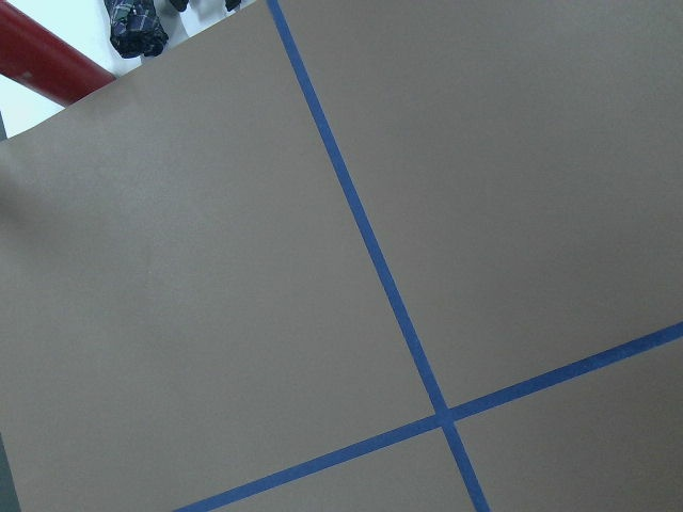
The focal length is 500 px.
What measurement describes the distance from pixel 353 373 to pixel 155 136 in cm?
28.8

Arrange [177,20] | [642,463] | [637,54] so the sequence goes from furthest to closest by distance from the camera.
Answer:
1. [177,20]
2. [637,54]
3. [642,463]

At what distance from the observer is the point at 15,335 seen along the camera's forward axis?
48.2 centimetres

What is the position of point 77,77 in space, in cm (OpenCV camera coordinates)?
(-28.6, -19.7, 53.5)

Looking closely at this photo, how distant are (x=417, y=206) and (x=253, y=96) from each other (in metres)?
0.18

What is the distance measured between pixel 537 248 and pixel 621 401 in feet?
0.41

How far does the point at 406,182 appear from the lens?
410 millimetres

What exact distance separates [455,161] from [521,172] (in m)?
0.05

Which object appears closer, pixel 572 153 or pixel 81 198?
pixel 572 153

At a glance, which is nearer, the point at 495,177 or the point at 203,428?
the point at 495,177

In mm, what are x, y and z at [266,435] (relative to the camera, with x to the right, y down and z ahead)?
(-63, 148, 414)

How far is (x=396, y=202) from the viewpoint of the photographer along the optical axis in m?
0.41

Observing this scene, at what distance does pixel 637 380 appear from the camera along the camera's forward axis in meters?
0.36

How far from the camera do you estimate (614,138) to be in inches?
14.84

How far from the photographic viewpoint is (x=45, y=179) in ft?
1.62

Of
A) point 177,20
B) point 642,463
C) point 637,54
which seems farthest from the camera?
point 177,20

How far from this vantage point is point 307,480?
40.3 cm

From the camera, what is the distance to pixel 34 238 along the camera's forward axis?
1.603 feet

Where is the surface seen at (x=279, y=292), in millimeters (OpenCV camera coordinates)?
(-54, 29, 425)

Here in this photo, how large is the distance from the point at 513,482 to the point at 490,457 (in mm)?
24

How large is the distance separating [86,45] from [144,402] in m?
0.44

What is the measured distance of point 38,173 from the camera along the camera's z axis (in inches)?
19.53

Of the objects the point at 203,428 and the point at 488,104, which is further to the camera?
the point at 203,428
